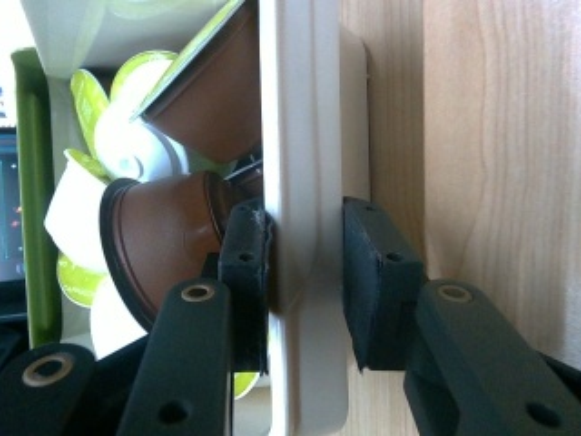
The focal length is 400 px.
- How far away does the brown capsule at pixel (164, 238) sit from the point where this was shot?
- The brown capsule at pixel (164, 238) sits about 9.6cm away.
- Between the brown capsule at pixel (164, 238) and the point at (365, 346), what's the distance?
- Best guess: 5.3cm.
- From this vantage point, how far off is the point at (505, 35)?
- It's 9.9cm away.
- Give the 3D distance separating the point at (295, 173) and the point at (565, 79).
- Roughly 6.1cm.
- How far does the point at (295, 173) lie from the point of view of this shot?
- Roughly 8.4cm.
